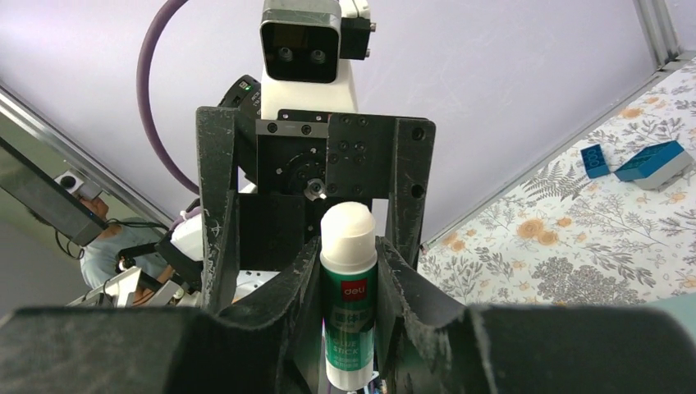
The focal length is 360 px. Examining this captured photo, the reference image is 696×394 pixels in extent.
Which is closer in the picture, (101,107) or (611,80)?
(101,107)

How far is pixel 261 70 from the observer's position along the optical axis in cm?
65.8

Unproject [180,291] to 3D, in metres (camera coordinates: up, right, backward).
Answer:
(-0.192, -0.362, -0.746)

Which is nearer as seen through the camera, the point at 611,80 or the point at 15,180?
the point at 15,180

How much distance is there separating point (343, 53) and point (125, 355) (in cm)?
19.6

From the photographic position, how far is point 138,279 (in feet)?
1.842

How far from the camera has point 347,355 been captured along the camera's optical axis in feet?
0.423

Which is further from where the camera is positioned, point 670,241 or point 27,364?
point 670,241

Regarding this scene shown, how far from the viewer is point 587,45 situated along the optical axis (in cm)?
71.5

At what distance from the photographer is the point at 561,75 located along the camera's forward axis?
736 mm

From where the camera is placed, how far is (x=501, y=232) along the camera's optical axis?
663 mm

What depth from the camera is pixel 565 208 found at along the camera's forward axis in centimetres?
60.9

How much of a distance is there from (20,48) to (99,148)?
0.192 metres

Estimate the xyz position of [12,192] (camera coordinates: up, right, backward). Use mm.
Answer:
(17, -666, -690)

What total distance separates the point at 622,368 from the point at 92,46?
797 mm

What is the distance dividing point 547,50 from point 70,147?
3.107 feet

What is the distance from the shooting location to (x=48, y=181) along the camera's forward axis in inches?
21.02
